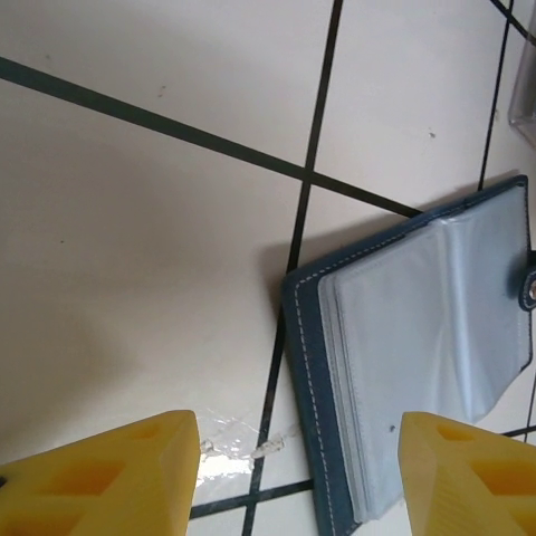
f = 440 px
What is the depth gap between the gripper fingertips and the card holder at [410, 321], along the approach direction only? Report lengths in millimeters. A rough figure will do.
66 mm

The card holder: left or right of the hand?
right

